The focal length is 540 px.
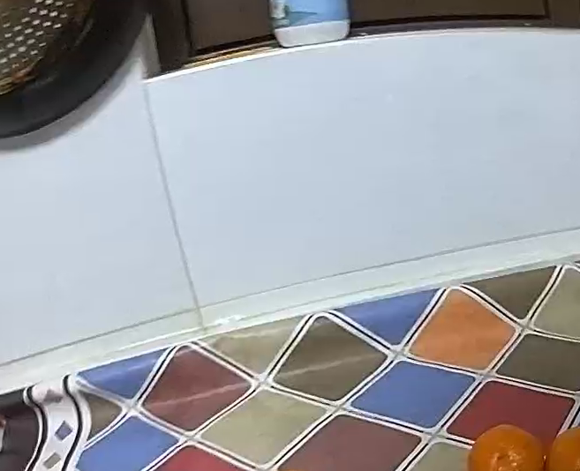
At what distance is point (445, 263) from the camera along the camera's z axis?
450 mm

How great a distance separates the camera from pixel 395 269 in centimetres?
44.8

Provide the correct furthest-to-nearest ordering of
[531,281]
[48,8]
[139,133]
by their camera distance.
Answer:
[531,281], [139,133], [48,8]

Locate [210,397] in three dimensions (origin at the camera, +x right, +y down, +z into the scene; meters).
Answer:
(-0.065, 0.125, 0.413)

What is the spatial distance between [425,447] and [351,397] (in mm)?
81

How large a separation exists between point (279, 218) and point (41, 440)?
0.892 ft

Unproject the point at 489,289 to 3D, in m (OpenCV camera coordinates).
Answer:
(0.163, 0.042, 0.424)

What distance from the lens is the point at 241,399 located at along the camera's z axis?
404 mm

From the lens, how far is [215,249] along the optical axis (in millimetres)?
429

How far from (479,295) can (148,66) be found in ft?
1.060

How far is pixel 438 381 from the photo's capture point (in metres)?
0.373

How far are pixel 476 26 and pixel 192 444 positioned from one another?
0.434 metres

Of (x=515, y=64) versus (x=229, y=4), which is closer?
(x=515, y=64)

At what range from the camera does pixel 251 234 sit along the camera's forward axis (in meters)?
0.429

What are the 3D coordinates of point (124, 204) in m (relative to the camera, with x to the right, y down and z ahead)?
(-0.129, -0.028, 0.410)

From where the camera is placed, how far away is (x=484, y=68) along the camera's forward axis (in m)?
0.414

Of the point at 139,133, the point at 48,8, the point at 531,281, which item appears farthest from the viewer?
the point at 531,281

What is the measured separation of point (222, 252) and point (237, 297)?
1.58 inches

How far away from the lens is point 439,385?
0.367 meters

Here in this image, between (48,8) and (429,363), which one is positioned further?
(429,363)

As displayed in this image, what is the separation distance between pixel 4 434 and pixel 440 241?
41.4 centimetres

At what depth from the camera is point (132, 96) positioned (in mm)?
391
